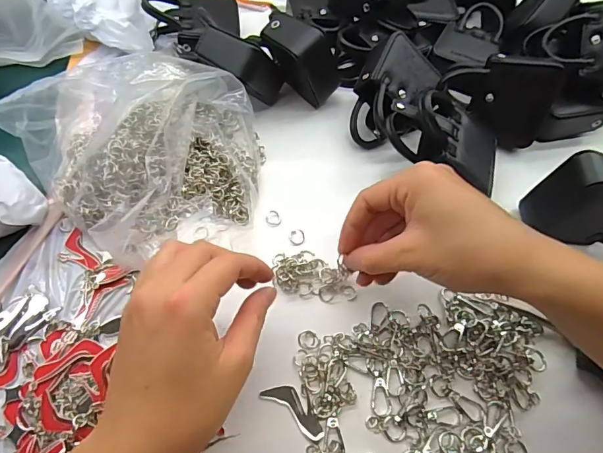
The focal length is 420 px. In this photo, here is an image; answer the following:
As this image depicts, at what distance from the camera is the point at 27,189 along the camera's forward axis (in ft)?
1.000

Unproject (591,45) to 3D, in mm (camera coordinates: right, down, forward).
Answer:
(260, -163, 395)

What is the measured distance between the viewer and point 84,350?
274mm

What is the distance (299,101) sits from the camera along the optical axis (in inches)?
16.76

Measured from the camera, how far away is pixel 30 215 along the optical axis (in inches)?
11.70

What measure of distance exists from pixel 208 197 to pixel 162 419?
0.186 m

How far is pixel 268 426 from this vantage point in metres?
0.270

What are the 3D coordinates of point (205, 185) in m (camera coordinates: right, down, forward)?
(-0.080, -0.034, 0.339)

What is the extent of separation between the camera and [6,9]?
0.405 metres

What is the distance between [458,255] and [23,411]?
281 mm

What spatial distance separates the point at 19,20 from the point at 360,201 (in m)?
0.400

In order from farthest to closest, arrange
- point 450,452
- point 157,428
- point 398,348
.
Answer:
1. point 398,348
2. point 450,452
3. point 157,428

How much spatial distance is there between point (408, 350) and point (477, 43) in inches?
13.07

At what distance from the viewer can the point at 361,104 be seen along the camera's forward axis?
39.9 centimetres

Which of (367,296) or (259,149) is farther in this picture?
(259,149)

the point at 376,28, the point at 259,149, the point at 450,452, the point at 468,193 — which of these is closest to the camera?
the point at 468,193

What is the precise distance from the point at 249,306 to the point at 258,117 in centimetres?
22.5

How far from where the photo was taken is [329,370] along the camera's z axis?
29.1cm

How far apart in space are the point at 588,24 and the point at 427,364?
1.112 ft

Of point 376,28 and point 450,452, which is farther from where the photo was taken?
point 376,28

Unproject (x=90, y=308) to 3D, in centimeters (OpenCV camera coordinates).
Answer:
(-15.4, 5.9, 29.2)

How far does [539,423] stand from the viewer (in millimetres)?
294
